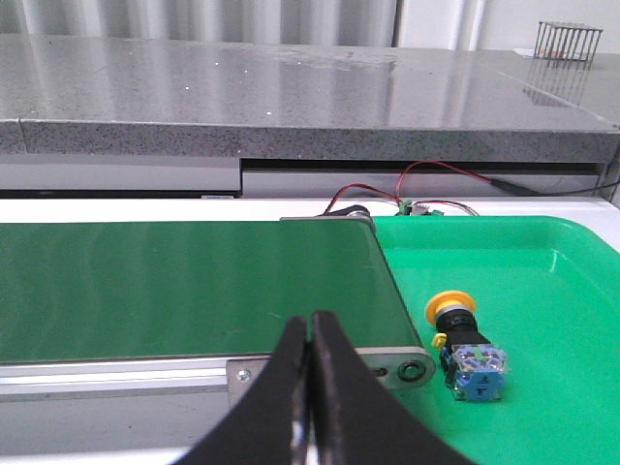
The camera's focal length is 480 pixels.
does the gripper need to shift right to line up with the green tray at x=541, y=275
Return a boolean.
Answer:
True
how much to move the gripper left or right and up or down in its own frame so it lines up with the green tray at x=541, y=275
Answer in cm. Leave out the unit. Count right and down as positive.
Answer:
[21.5, 13.5]
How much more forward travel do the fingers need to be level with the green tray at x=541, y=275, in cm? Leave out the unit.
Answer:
30.9
